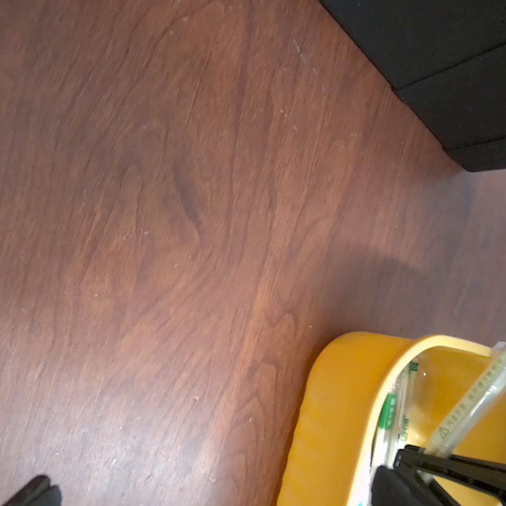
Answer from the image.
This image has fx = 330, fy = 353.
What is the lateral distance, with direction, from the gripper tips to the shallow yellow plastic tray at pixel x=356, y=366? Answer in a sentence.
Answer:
Compared with the fingertips, the shallow yellow plastic tray at pixel x=356, y=366 sits off to the side by 85mm to the right.
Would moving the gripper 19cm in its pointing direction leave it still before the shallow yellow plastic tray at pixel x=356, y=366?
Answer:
Nope.
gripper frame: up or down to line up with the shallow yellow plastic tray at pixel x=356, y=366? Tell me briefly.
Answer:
The gripper should go down.
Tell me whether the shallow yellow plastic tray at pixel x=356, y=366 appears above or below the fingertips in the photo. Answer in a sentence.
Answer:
The shallow yellow plastic tray at pixel x=356, y=366 appears above the fingertips in the photo.
